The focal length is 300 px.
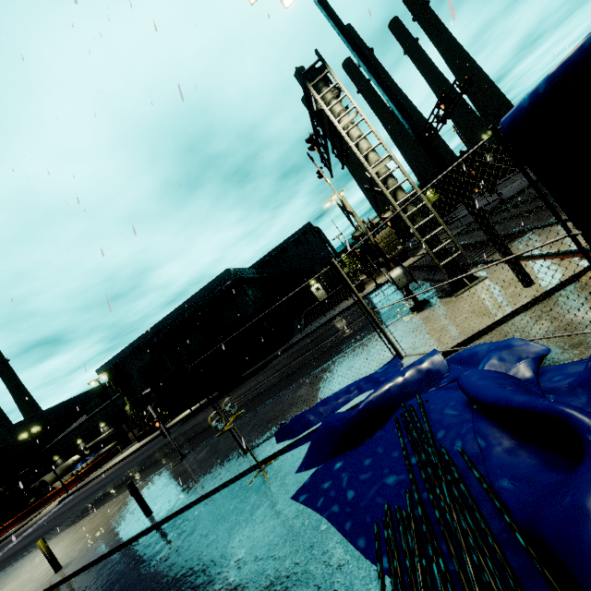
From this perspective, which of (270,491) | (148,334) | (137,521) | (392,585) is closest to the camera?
(392,585)

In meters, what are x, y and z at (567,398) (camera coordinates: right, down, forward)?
(3.23, 1.22, 3.51)

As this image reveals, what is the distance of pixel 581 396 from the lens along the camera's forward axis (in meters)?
3.37

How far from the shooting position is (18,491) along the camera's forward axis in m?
49.8

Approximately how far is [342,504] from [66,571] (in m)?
10.9

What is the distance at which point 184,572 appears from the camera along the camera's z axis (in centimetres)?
541

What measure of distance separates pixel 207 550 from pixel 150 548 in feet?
9.71

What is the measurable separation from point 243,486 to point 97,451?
5844 centimetres

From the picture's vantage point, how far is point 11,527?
43406mm

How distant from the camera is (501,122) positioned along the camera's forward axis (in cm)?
348

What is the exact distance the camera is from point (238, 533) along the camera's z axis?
543 cm

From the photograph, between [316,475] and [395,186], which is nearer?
[316,475]

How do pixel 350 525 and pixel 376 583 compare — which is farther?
pixel 350 525

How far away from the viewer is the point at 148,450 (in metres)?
27.2

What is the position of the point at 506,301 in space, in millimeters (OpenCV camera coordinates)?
(4817, 137, 6746)

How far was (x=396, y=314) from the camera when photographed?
536 inches

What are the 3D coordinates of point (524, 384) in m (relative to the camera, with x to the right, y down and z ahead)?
(3.07, 1.19, 3.95)

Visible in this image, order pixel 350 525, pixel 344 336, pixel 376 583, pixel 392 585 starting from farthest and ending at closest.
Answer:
pixel 344 336 → pixel 350 525 → pixel 376 583 → pixel 392 585

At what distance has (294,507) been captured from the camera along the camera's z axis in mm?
5070

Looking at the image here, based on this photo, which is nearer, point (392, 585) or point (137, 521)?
point (392, 585)

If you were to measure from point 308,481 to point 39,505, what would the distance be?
58315 mm

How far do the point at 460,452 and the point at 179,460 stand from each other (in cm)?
1345

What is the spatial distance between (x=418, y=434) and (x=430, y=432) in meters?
0.42
